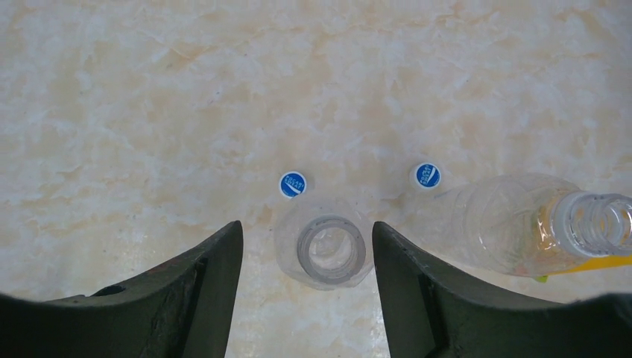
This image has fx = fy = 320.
### The blue cap near (x=293, y=183) less wide than 1.6 inches? Return a boolean.
true

### If you measured straight from the blue cap near (x=293, y=183) to the bottle near (x=519, y=225) with a ruler, what would you get? Answer in inches.
8.2 inches

### Which has more distance from the camera: the bottle near (x=519, y=225) or the blue cap near (x=293, y=183)?
the blue cap

